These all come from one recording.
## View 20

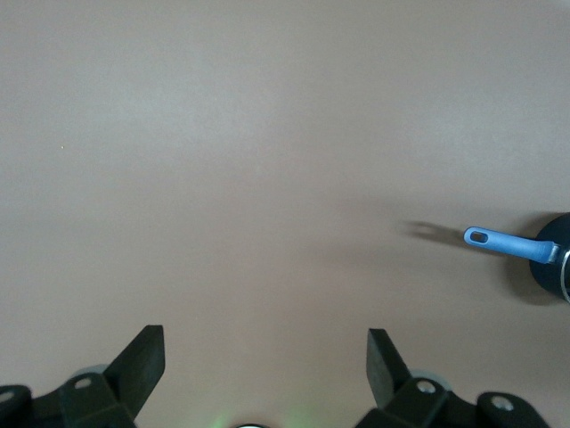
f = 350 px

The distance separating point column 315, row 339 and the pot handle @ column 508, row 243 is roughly 0.374 meters.
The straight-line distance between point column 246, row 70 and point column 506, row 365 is 0.740 meters.
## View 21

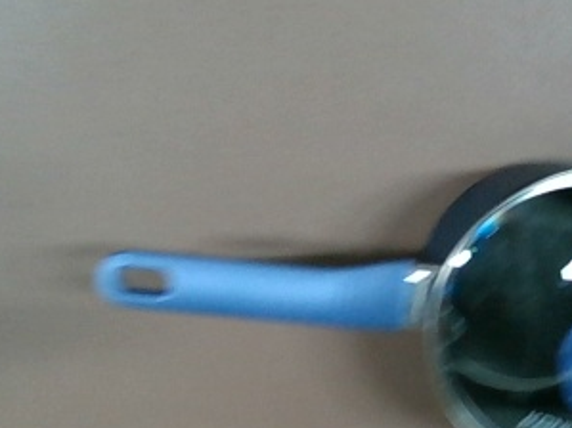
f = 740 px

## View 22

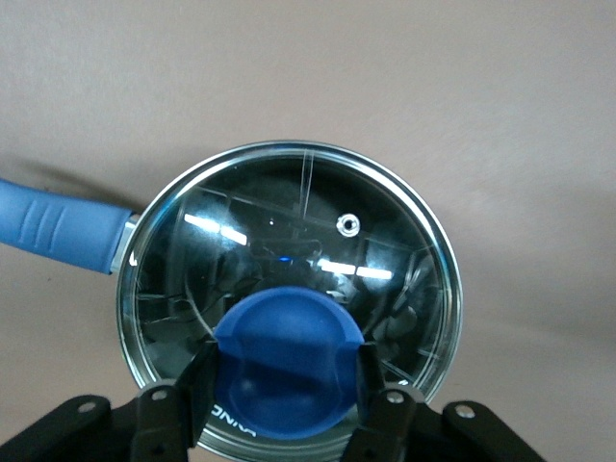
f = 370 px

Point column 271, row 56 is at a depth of 0.256 meters.
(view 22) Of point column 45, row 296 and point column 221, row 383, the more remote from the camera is point column 45, row 296.
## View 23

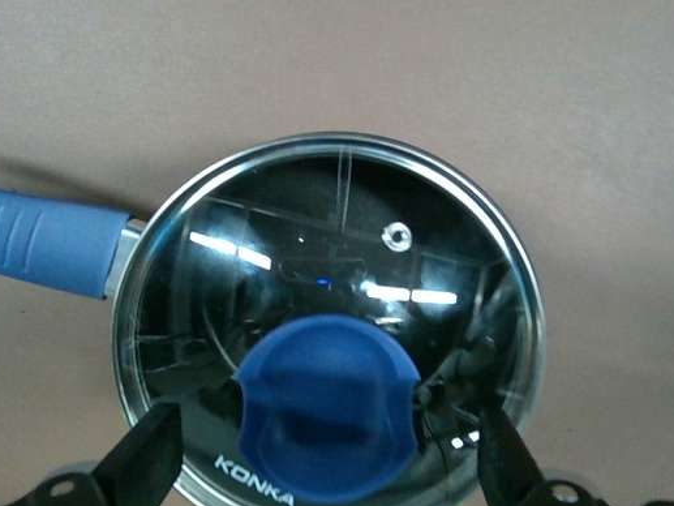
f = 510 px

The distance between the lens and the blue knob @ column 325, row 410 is 0.160 meters.
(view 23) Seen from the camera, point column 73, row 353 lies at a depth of 0.292 meters.
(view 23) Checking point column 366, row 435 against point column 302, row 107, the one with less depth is point column 366, row 435.
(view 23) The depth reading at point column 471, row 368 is 0.193 meters.
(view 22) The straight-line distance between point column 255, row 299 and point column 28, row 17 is 0.260 meters.
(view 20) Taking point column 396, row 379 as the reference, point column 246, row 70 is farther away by 0.467 meters.
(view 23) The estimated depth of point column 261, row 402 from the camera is 0.159 meters.
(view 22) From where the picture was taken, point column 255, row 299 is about 0.139 meters away.
